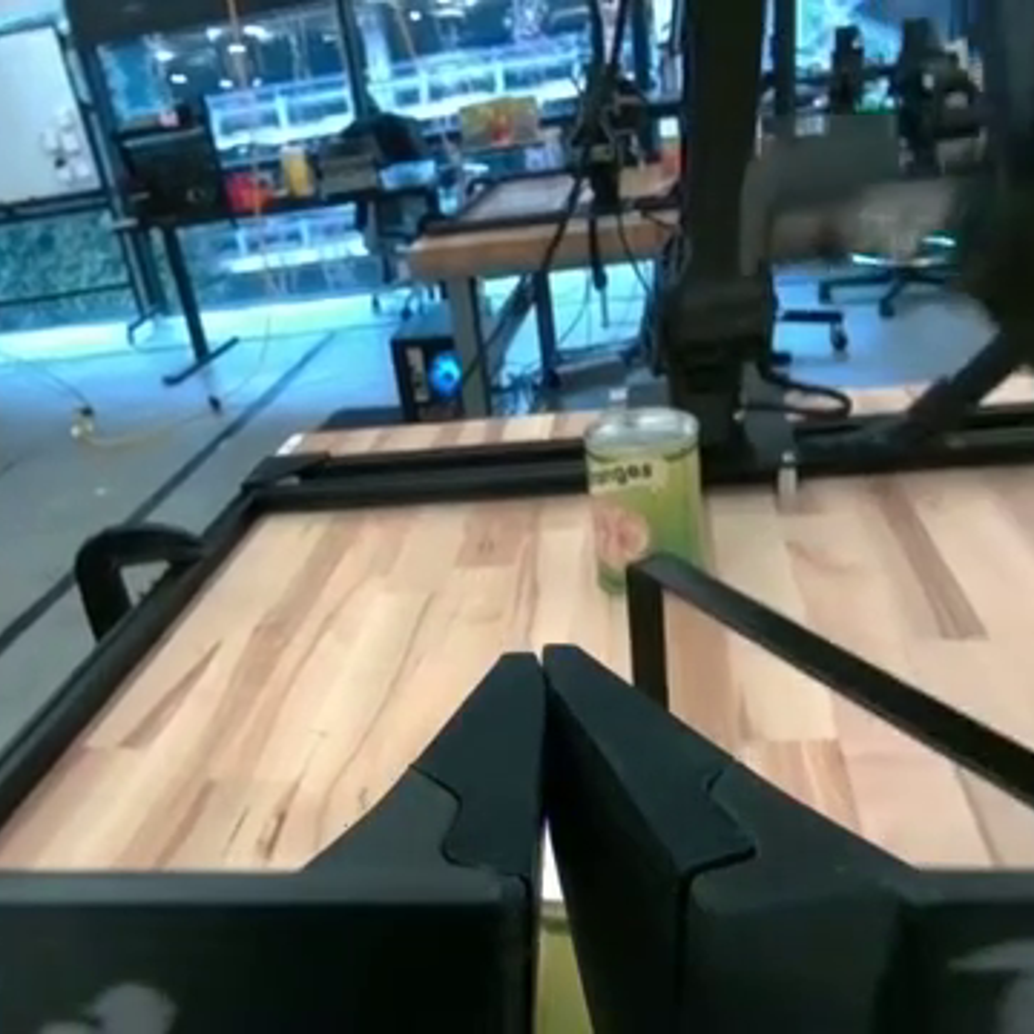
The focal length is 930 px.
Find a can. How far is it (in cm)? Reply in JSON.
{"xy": [641, 440], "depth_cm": 53.9}
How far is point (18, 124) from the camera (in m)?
4.806
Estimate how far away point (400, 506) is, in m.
0.752
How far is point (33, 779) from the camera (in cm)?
48.9
